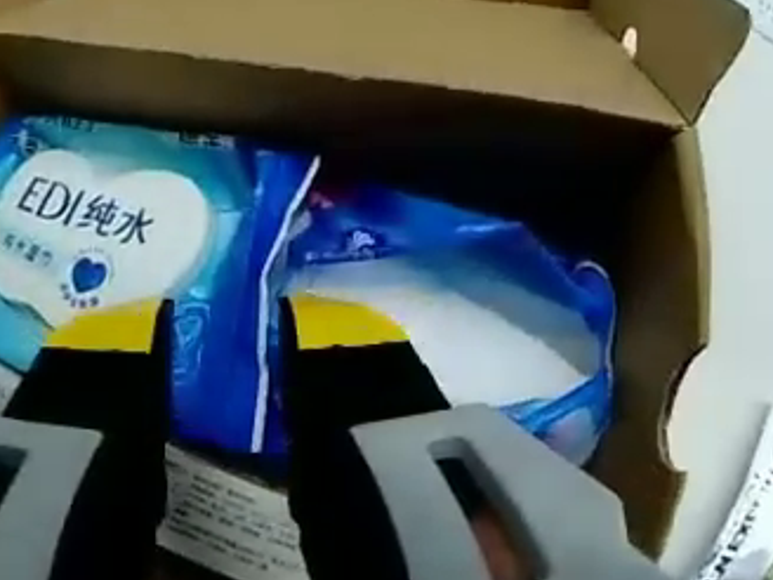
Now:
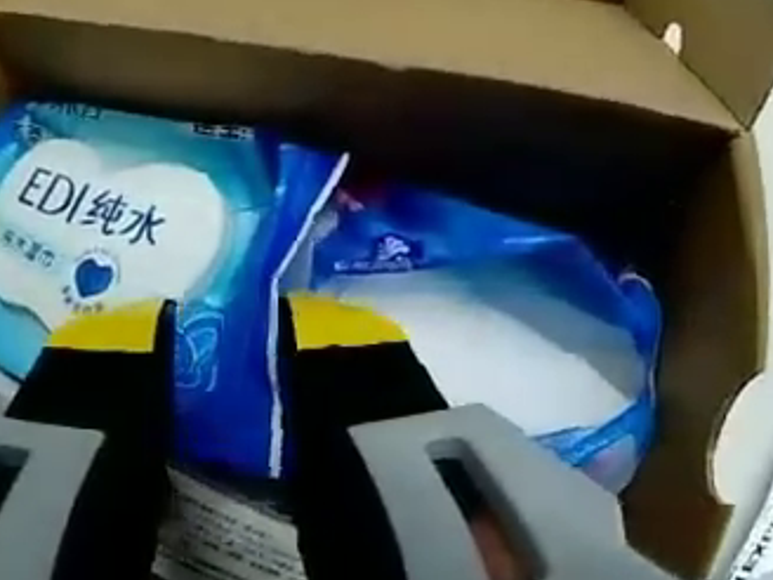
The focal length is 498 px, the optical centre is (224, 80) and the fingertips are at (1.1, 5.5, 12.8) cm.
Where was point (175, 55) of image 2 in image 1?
[159, 71]
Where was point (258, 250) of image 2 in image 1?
[240, 247]
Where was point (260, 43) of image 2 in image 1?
[236, 60]
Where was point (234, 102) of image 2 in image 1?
[214, 113]
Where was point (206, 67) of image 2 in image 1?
[188, 82]
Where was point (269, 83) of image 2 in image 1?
[246, 95]
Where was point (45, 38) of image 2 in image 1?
[40, 57]
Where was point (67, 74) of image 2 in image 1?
[60, 90]
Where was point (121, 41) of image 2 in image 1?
[109, 59]
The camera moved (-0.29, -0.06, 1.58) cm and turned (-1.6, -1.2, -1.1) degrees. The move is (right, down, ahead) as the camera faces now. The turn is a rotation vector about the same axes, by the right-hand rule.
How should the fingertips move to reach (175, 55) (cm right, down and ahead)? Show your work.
Same point in image 1: (159, 71)
Lens distortion: small
Without the rotation = (159, 71) rotated by (1.6, 1.2, 1.1) degrees = (170, 56)
Shift in x = 170 - 175 = -5 px, too small to triangulate
Depth ≈ 15.7 cm
Right of the camera = (x - centre x) · depth / focal length = (175 - 224) · 15.7 / 498 = -1.5 cm
Down from the camera = (y - centre y) · depth / focal length = (55 - 80) · 15.7 / 498 = -0.8 cm
Offset = (right, down, depth) - fingertips = (-1.5, -0.8, 15.7) - (1.1, 5.5, 12.8) = (-2.6, -6.3, 2.9) cm
Would closing now pinch that exact spot? no
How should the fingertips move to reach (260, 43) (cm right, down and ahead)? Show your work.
Same point in image 1: (236, 60)
Lens distortion: small
Without the rotation = (236, 60) rotated by (1.6, 1.2, 1.1) degrees = (247, 46)
Shift in x = 247 - 260 = -13 px
Pixels from centre = 247 - 224 = 23 px
Depth = (focal length · move right - pixels from centre · move ahead) / shift = (498 · (-0.29) - 23 · 1.58) / (-13) = (-144.42 - 36.34) / (-13) = -180.76 / (-13) = 13.9 cm
Right of the camera = (x - centre x) · depth / focal length = (260 - 224) · 13.9 / 498 = 1.0 cm
Down from the camera = (y - centre y) · depth / focal length = (43 - 80) · 13.9 / 498 = -1.0 cm
Offset = (right, down, depth) - fingertips = (1.0, -1.0, 13.9) - (1.1, 5.5, 12.8) = (-0.1, -6.5, 1.1) cm
Would closing now pinch that exact spot? no
